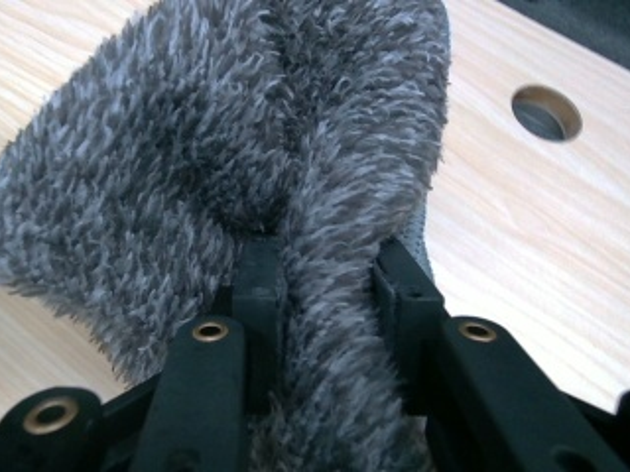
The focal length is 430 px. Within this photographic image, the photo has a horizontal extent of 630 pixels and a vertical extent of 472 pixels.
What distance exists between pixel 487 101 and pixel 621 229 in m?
0.115

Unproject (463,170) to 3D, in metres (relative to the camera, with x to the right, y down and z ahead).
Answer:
(0.092, -0.041, 0.273)

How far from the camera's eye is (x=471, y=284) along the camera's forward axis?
241 millimetres

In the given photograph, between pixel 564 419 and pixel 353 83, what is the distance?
7.4cm

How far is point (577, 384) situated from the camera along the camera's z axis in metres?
0.227

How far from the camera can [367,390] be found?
76mm

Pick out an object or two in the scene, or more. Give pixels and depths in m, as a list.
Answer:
- grey fuzzy cloth [243,148]: 0.097 m

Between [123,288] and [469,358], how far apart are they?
0.075 meters

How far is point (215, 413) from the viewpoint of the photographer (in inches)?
2.09

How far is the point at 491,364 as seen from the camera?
64mm

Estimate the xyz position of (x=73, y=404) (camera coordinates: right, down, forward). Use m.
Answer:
(-0.034, 0.024, 0.057)

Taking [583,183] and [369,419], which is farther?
[583,183]

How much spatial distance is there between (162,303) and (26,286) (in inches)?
1.18

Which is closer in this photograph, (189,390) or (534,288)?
(189,390)

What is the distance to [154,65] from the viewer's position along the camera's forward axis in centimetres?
8.8

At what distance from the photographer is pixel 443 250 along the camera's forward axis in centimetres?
24.7

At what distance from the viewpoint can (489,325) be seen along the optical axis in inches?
2.95

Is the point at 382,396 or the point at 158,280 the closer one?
the point at 382,396
